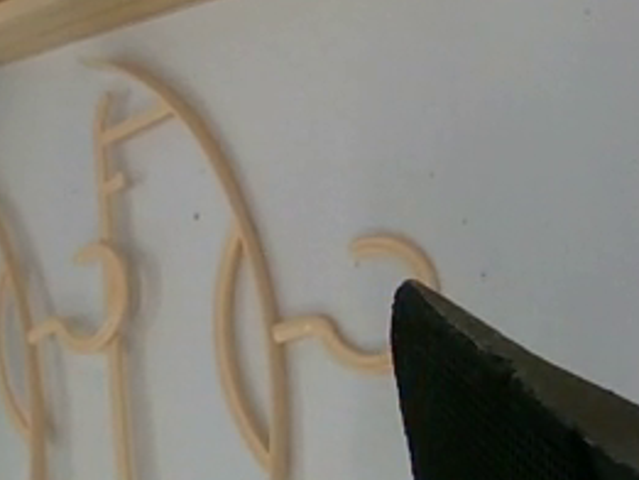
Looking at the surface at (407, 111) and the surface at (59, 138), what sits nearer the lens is the surface at (407, 111).
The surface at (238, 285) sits 51.6 centimetres from the camera.
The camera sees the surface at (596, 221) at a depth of 41.8 centimetres.
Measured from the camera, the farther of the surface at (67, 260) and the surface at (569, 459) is the surface at (67, 260).
